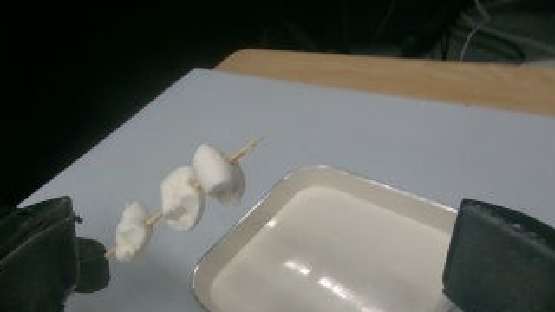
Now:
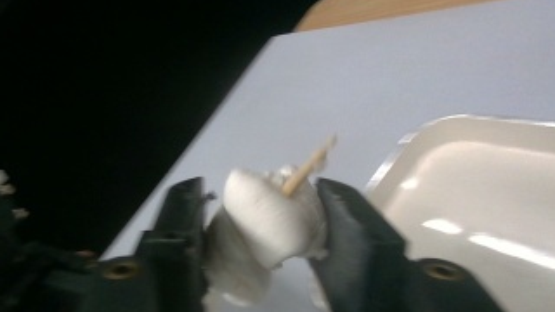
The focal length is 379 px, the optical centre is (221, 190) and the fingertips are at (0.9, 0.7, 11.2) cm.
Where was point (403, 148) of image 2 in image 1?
[280, 184]
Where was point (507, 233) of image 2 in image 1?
[343, 276]
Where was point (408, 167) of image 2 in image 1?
[285, 200]
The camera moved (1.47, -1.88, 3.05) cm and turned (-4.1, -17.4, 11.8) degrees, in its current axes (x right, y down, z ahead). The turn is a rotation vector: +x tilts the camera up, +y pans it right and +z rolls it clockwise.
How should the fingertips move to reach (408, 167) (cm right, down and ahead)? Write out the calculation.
In image 1: (285, 200)
Lens distortion: small
With the camera's turn undone = (285, 200) rotated by (4.1, 17.4, -11.8) degrees = (411, 145)
Parallax in y = 145 − 167 = -22 px
Pixels from centre = 145 − 190 = -45 px
Depth = (focal length × move down − pixels from centre × move ahead) ÷ parallax = (379 × (-1.88) − (-45) × 3.05) ÷ (-22) = (-712.52 − (-137.25)) ÷ (-22) = -575.27 ÷ (-22) = 26.1 cm
Right of the camera = (x − centre x) × depth ÷ focal length = (408 − 221) × 26.1 ÷ 379 = 12.9 cm
Down from the camera = (y − centre y) × depth ÷ focal length = (167 − 190) × 26.1 ÷ 379 = -1.6 cm
Offset = (right, down, depth) − fingertips = (12.9, -1.6, 26.1) − (0.9, 0.7, 11.2) = (12.0, -2.3, 14.9) cm
Is that point where the fingertips would close? no
